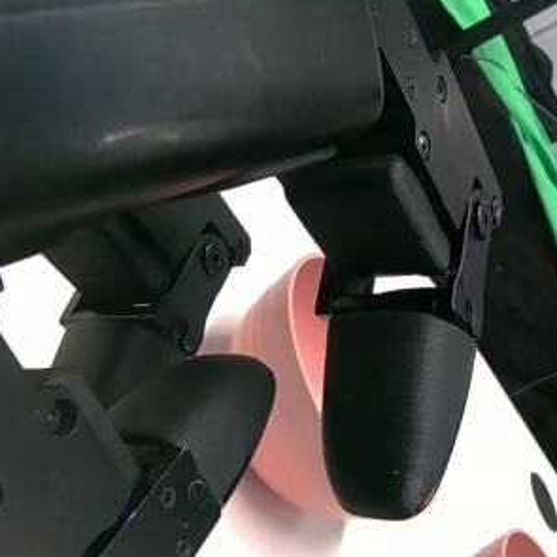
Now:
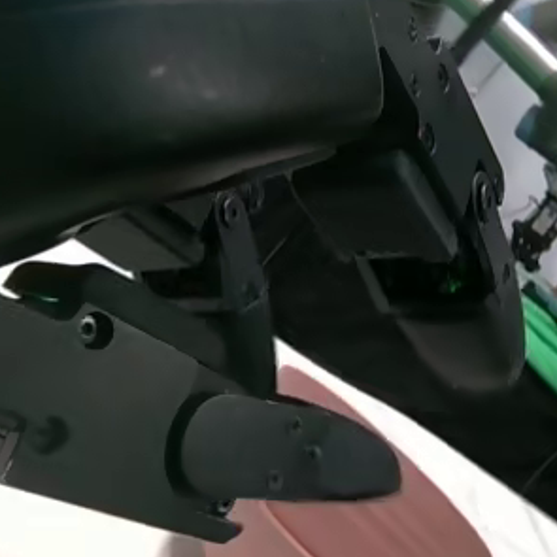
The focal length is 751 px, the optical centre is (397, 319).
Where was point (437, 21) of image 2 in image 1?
out of view
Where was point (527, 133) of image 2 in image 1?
out of view
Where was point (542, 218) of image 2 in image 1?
out of view
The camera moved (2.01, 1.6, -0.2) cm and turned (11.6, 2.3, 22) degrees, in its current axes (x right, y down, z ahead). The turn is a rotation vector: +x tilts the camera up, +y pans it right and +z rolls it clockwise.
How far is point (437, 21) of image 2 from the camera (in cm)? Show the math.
Same point in image 1: out of view, so can't triangulate
Estimated depth ≈ 217.5 cm
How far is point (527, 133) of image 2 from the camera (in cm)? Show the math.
Same point in image 1: out of view, so can't triangulate
Estimated depth ≈ 203.0 cm
